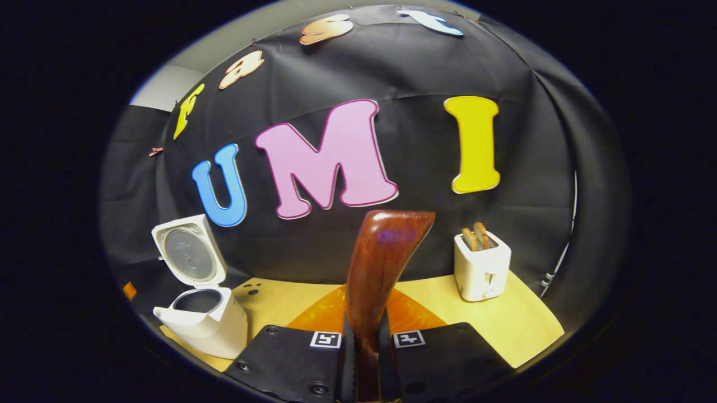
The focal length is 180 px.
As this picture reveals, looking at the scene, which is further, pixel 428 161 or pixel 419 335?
pixel 428 161

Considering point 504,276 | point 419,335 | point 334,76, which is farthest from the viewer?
point 334,76

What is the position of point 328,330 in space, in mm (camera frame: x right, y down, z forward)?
(-16, 72, 71)

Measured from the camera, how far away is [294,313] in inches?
18.81

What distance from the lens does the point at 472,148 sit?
1.244 ft

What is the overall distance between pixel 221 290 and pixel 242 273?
421 mm

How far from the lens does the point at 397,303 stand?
10.0cm

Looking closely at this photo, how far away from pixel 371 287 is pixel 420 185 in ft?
1.381

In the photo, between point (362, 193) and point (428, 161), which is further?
point (362, 193)

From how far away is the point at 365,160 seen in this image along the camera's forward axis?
1.435 feet

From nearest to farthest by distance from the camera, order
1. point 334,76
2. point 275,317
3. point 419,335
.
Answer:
point 419,335 → point 334,76 → point 275,317

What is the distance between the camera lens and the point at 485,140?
0.361 meters

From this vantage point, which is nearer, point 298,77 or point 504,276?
point 504,276

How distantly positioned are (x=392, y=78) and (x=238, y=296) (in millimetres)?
1086

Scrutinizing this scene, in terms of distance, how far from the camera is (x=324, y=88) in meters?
0.381

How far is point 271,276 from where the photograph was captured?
693 mm

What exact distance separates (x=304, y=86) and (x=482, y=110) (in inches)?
19.48

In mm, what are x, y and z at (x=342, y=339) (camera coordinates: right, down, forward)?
(-8, 70, 62)

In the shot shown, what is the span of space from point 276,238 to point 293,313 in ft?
1.010

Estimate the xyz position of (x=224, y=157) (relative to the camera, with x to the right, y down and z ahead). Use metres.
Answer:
(-0.449, -0.188, 0.451)

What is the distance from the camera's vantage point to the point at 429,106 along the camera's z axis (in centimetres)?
36.6

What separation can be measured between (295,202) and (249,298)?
1.813 feet

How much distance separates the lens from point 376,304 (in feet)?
0.234
